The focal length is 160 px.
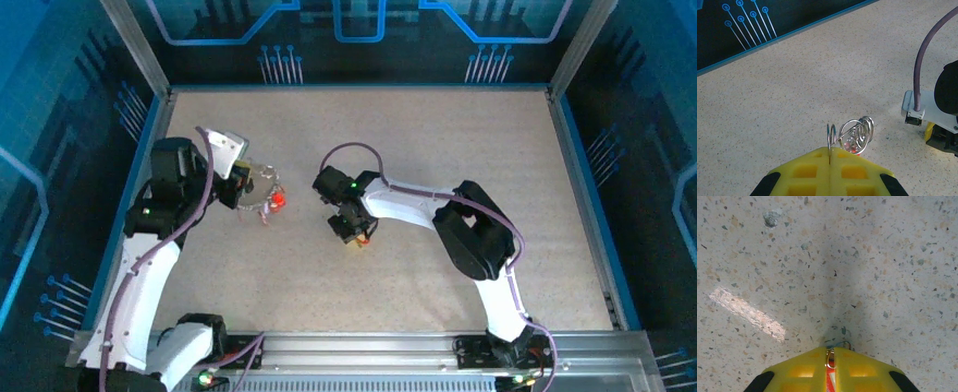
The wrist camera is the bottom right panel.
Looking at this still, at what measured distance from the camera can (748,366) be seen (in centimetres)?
10.0

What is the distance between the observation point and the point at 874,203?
3.16 inches

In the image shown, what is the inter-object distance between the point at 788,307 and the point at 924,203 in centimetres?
9.1

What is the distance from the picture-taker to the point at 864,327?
96 mm

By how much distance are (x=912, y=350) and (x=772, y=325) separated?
0.088 meters

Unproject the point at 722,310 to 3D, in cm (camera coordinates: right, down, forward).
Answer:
(-6.1, 0.9, 9.1)

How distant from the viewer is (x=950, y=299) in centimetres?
9.3

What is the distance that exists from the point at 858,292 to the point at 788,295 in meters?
0.040

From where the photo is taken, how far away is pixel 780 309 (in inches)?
3.62

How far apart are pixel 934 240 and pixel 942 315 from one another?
45 mm

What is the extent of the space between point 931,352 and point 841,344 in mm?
59

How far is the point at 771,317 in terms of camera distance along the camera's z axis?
93mm

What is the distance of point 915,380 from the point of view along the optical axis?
0.106 meters

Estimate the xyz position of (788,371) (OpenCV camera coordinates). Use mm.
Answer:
(-16, 31, 65)

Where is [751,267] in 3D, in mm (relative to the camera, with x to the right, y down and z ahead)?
(-41, -15, 86)

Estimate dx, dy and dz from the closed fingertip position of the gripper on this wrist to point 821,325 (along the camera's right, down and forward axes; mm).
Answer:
(-5, -17, 2)

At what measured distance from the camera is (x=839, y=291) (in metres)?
0.090

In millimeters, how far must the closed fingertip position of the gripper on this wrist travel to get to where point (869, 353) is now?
26

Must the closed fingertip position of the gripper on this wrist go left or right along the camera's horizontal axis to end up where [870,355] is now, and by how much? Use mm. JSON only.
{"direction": "right", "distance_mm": 26}

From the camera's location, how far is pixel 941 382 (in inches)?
4.21

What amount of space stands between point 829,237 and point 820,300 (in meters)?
0.035

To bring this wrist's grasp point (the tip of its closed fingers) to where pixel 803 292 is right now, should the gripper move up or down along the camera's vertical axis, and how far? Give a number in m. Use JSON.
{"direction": "up", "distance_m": 0.036}
